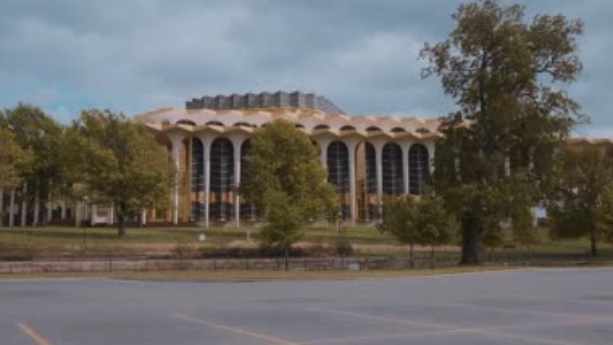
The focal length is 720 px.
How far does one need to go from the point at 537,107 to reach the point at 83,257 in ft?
104

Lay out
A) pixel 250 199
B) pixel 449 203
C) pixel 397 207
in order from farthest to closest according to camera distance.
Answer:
pixel 250 199
pixel 397 207
pixel 449 203

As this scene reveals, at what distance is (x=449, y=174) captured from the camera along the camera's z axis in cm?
4690

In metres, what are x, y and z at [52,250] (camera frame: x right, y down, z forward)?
(-18.55, 5.70, 53.36)

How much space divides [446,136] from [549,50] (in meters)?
8.66

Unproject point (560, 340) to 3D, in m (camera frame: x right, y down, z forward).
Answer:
(3.91, 2.59, 10.98)

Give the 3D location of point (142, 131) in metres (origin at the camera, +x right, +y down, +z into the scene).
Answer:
(-17.08, -4.32, 75.51)

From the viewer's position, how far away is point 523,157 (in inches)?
1830

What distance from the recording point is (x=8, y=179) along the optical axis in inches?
2722

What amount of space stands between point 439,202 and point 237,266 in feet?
48.8

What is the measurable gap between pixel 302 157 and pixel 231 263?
33.9m

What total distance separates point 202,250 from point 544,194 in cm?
2604

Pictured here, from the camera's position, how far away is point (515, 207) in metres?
44.6

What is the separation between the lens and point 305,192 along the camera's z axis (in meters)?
75.3

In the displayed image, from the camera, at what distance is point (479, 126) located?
46.0 m

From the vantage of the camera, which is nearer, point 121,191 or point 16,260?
point 16,260

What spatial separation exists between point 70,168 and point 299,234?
31476mm

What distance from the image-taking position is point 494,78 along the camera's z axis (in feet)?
150

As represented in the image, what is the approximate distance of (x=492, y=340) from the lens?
11092 mm

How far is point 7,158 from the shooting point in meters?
70.5

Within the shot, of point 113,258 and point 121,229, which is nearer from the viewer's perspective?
point 113,258

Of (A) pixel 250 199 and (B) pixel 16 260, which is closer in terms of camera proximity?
(B) pixel 16 260

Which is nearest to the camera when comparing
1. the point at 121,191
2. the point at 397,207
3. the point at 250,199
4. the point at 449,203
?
the point at 449,203
